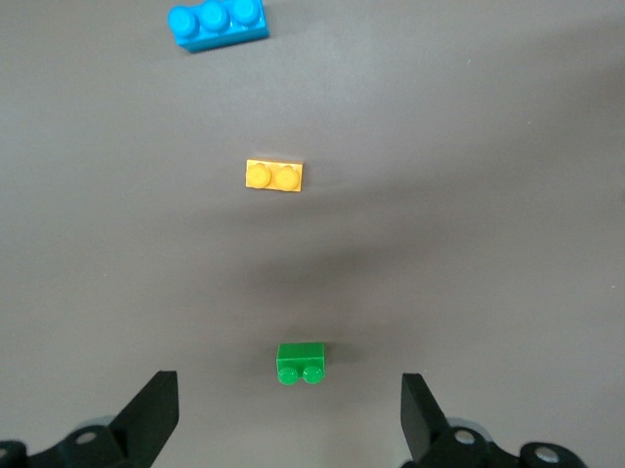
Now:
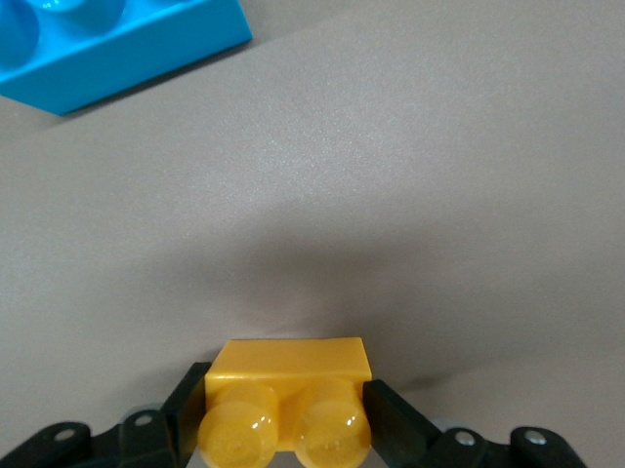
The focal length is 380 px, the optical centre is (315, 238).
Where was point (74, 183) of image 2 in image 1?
[191, 80]
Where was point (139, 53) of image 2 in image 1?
[228, 37]
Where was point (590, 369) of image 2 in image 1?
[376, 189]
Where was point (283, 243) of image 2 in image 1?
[268, 119]
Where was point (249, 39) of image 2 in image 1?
[268, 35]
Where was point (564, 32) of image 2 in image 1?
[388, 56]
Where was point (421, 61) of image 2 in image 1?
[332, 56]
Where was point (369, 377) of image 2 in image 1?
on the gripper
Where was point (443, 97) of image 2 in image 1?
[338, 72]
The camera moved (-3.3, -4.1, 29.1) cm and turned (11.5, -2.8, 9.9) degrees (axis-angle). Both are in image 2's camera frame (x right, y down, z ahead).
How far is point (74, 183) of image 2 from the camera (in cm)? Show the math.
In image 1: (191, 80)
Lens distortion: small
With the camera's turn undone = (191, 80) rotated by (-11.5, 2.8, -9.9) degrees = (200, 185)
Parallax in x = 200 - 74 = 126 px
Pixels from centre = 200 - 315 = -115 px
Depth = (focal length × move right - pixels from centre × move ahead) / parallax = (380 × (-3.3) - (-115) × 29.1) / 126 = (-1254 - (-3346.5)) / 126 = 2092.5 / 126 = 16.6 cm
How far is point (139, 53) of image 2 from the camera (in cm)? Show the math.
In image 1: (228, 37)
Lens distortion: small
With the camera's turn undone = (228, 37) rotated by (-11.5, 2.8, -9.9) degrees = (229, 142)
Parallax in x = 229 - 139 = 90 px
Pixels from centre = 229 - 315 = -86 px
Depth = (focal length × move right - pixels from centre × move ahead) / parallax = (380 × (-3.3) - (-86) × 29.1) / 90 = (-1254 - (-2502.6)) / 90 = 1248.6 / 90 = 13.9 cm
